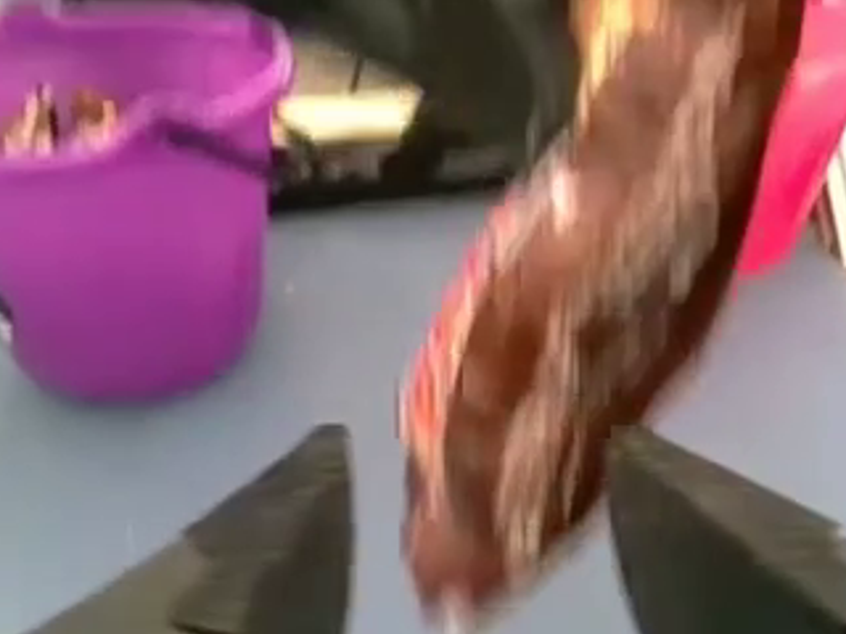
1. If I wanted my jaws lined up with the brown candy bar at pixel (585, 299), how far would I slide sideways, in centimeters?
Right 1.2 centimeters
